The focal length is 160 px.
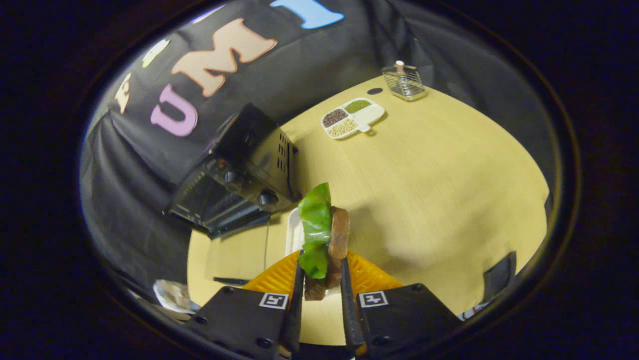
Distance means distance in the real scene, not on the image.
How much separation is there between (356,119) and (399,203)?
0.275 metres

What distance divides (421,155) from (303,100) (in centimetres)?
52.9

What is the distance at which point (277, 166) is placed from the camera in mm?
307

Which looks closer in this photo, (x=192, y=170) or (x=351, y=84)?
(x=192, y=170)

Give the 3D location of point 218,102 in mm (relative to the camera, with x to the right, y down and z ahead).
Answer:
(-437, -404, 489)

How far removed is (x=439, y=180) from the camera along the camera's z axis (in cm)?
21.3

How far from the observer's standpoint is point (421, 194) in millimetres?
219

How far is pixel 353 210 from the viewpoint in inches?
10.36

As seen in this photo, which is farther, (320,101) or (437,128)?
(320,101)

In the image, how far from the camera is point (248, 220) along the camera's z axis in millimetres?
340

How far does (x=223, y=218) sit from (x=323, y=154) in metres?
0.323

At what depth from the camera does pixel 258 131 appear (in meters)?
0.301

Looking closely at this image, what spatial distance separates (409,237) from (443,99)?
16.89 inches

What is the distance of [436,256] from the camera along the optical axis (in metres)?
0.157

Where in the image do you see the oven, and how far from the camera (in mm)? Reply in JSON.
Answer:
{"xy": [239, 175], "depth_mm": 221}

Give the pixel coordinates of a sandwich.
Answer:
[324,235]

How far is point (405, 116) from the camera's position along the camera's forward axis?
32.7cm

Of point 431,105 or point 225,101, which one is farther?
point 225,101

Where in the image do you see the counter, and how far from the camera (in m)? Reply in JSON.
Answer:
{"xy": [424, 175], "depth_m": 0.232}

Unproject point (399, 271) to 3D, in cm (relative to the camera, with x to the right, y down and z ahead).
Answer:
(10.0, 12.9, 17.1)
